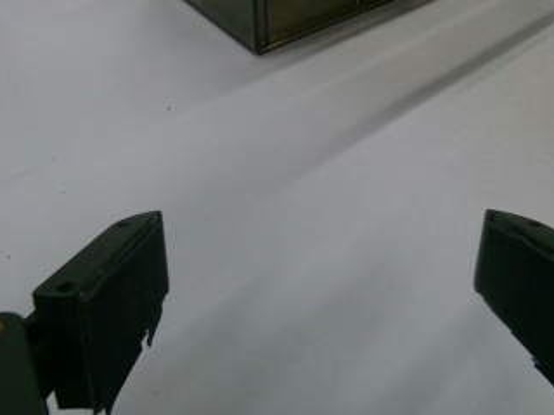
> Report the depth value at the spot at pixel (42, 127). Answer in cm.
It's 18.4cm away.
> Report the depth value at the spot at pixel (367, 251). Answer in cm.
It's 14.2cm away.
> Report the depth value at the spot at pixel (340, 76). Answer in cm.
It's 20.9cm away.
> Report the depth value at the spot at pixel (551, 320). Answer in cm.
It's 6.5cm away.
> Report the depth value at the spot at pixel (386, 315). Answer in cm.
It's 12.7cm away.
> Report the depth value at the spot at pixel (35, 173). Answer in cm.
It's 16.6cm away.
